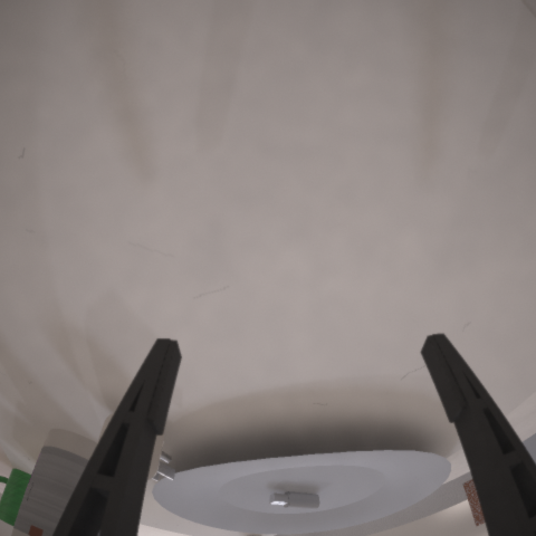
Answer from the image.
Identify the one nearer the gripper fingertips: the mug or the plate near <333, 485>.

the plate

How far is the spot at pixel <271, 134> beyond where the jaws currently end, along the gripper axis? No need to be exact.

approx. 0.02 m

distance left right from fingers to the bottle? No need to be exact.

left: 0.14 m

